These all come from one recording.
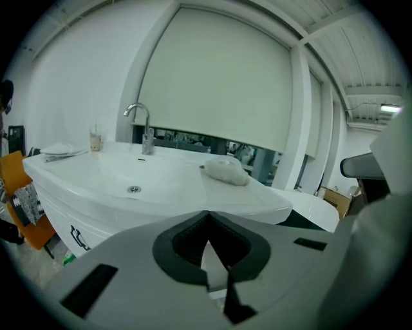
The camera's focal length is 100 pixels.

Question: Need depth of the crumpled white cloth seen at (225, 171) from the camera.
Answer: Looks like 34.2 cm.

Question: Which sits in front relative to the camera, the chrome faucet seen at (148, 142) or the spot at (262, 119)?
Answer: The chrome faucet seen at (148, 142) is closer to the camera.

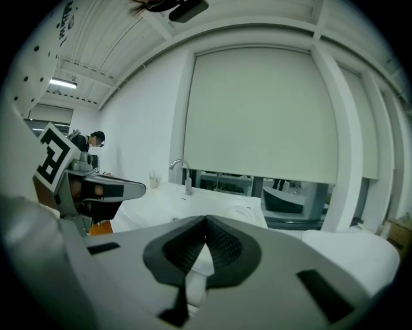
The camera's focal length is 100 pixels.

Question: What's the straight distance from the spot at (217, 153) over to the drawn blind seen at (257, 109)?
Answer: 54.6 cm

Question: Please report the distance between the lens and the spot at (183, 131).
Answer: Its depth is about 98.2 cm.

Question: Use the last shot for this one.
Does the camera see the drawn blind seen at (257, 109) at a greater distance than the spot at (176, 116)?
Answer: no

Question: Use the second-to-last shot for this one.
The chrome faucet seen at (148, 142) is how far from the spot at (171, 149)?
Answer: 16.0 cm or so.

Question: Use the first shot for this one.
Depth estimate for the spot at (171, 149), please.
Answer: I'd say 59.3 cm.

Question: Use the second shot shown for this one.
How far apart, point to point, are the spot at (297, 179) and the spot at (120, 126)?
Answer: About 227.5 cm.

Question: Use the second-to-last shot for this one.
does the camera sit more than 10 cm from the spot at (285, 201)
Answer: yes

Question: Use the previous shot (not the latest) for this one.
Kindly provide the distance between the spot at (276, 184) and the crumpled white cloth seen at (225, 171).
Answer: My estimate is 104.5 cm.

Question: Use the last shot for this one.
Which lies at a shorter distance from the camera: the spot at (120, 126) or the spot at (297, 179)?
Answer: The spot at (297, 179) is nearer.

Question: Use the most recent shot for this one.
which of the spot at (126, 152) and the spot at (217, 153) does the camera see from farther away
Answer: The spot at (126, 152) is further away.

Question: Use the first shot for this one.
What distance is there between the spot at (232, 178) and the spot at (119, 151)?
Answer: ~64.1 cm

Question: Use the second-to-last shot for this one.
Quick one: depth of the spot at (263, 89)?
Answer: It's 73.6 cm away.

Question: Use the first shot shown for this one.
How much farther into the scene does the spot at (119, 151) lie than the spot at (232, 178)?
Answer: Roughly 13.1 cm.

